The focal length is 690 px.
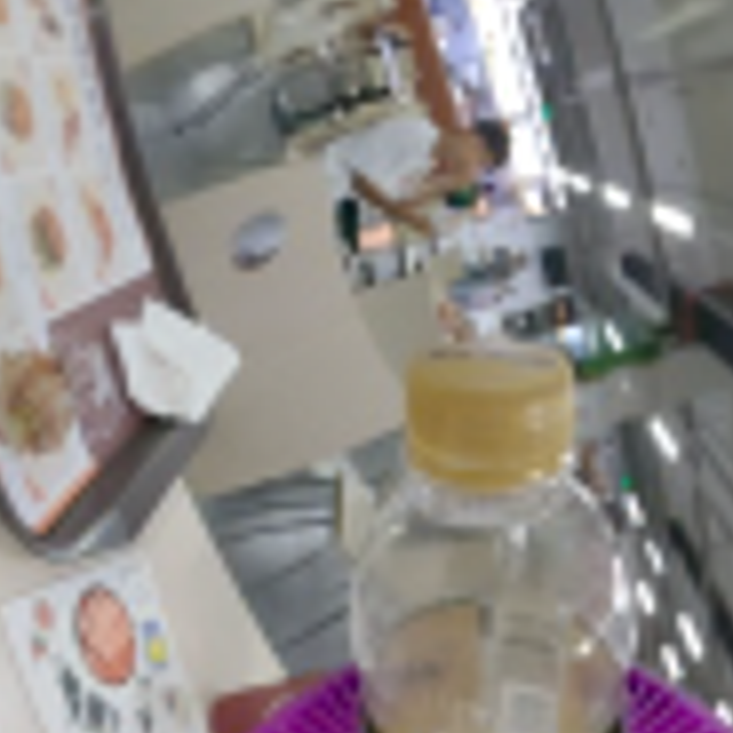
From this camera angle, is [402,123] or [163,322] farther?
[402,123]

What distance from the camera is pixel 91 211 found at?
18.20 inches

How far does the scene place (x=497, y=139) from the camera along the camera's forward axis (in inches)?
99.62

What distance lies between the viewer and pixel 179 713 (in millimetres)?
398

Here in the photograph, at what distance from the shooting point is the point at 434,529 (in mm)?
100

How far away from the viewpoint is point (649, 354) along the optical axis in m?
6.821

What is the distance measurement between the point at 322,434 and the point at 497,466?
2.377 ft

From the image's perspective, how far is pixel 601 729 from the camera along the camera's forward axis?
0.324 ft

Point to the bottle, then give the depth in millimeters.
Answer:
(489, 601), 95 millimeters

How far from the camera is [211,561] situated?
51.8cm

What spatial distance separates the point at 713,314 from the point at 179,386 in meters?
6.502

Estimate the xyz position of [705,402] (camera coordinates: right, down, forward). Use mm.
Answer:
(3597, 362, 6828)

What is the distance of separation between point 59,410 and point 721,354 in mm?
6619

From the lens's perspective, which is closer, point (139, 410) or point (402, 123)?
point (139, 410)

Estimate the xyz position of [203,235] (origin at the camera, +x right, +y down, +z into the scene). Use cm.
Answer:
(-17.2, -13.5, 69.8)

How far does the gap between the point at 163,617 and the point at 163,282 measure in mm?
261

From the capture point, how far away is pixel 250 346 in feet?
2.480

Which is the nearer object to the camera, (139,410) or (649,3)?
(139,410)
